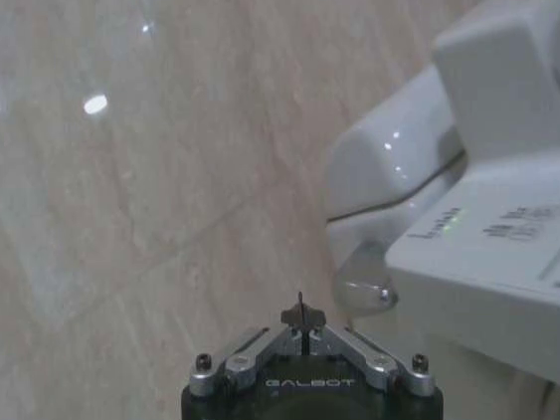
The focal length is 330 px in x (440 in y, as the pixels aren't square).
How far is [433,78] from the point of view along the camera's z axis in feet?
1.146

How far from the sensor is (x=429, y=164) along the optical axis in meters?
0.315

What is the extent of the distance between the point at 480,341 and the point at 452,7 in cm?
51.4

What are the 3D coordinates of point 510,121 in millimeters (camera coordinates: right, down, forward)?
(168, -48, 228)

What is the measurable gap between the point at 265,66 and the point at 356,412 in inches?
15.15

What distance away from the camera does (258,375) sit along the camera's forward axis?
120 millimetres

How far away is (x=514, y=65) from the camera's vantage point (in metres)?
0.213

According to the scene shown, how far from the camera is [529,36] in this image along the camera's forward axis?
200mm

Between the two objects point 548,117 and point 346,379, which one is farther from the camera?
point 548,117

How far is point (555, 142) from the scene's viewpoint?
8.14 inches

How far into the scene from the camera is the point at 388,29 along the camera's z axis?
0.493 m

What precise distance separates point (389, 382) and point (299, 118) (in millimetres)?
356

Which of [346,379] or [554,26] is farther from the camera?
[554,26]

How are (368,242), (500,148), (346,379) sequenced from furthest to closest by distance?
(368,242) → (500,148) → (346,379)

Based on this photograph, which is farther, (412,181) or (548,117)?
(412,181)

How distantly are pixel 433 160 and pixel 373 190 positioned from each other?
0.062 metres

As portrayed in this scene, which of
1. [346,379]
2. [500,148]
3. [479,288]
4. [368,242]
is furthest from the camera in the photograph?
[368,242]

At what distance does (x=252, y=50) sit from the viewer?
42.7 centimetres

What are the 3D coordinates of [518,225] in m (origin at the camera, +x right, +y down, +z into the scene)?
(0.141, 0.007, 0.184)

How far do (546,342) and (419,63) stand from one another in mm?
440

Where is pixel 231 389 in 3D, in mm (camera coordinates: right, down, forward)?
(-17, 48, 113)

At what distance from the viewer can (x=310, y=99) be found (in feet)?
1.463

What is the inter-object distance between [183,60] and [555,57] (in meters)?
0.367
